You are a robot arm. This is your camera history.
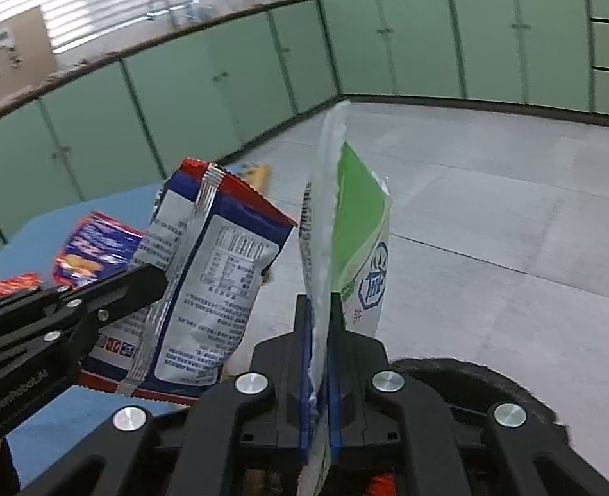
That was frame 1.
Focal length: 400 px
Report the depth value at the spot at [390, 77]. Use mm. 2182 millimeters
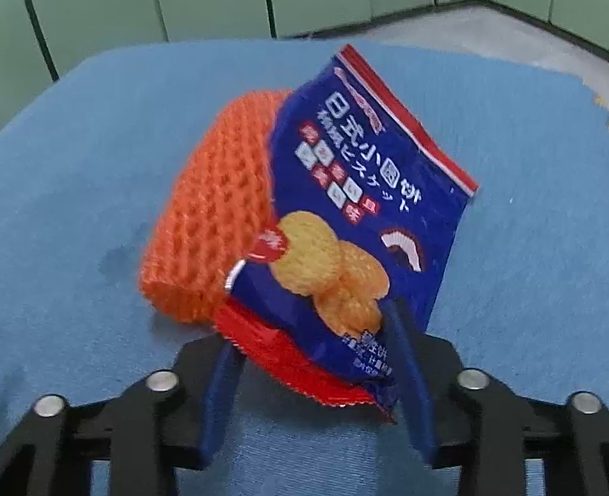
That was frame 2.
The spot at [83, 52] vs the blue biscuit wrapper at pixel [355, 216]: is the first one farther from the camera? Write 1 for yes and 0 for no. 1
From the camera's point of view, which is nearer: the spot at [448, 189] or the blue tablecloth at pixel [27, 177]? The spot at [448, 189]
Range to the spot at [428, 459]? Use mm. 68 millimeters
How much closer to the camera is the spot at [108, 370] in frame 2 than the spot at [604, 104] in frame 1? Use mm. 1207 millimeters
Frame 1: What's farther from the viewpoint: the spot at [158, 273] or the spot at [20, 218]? The spot at [20, 218]
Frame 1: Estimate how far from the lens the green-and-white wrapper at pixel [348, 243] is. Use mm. 115 millimeters
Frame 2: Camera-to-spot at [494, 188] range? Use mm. 186 millimeters
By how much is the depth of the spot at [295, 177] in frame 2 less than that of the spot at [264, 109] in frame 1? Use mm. 2039 millimeters
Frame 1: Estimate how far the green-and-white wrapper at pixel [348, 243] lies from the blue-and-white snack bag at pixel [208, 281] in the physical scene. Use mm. 98 millimeters
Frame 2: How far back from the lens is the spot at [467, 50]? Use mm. 1404 millimeters
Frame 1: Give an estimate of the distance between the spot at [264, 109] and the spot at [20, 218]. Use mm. 1450 millimeters
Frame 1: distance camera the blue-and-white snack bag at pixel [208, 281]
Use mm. 190 millimeters
